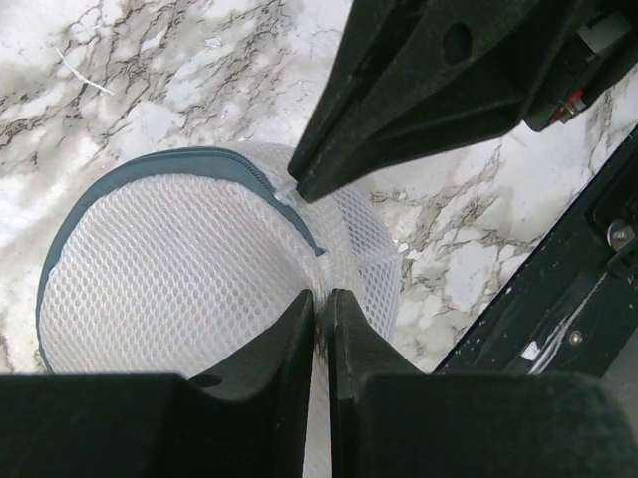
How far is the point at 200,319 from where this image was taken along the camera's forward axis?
0.541ft

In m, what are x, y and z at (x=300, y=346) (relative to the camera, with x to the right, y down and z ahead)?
(-0.004, 0.023, 0.093)

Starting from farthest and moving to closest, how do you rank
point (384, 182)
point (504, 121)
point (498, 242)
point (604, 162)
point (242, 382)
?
point (604, 162) → point (498, 242) → point (384, 182) → point (504, 121) → point (242, 382)

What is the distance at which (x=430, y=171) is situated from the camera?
324 mm

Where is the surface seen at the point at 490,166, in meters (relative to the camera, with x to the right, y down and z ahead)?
(0.137, -0.057, 0.336)

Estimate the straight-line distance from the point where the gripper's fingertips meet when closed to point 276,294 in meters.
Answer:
0.018

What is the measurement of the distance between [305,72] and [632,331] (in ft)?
1.157

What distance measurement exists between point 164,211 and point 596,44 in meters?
0.146

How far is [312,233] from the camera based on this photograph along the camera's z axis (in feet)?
0.499

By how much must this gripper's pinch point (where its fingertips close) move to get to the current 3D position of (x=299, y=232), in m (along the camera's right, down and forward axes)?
(-0.008, -0.023, 0.003)

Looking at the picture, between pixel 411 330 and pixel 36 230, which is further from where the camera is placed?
pixel 411 330

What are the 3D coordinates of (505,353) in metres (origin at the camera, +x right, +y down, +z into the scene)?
(0.149, 0.091, 0.334)

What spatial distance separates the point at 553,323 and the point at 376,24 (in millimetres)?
321

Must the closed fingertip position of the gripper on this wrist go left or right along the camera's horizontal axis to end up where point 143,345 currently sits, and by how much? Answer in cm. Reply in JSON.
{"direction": "left", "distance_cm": 7.1}

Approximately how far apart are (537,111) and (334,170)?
68 millimetres

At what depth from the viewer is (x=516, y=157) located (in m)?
0.342

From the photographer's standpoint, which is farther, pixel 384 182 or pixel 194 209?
pixel 384 182

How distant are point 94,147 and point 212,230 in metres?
0.157

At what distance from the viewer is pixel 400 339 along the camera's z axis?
31.4 centimetres

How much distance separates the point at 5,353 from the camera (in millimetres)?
257

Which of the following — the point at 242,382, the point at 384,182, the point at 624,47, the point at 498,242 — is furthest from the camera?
the point at 498,242

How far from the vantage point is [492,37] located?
87 millimetres

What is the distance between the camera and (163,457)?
0.031 m

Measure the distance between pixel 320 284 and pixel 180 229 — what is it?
0.058m

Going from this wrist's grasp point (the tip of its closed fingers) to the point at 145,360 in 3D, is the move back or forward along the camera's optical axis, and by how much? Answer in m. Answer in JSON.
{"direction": "forward", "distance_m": 0.024}

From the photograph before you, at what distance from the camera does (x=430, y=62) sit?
0.333 ft

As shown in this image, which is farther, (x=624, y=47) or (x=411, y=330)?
(x=411, y=330)
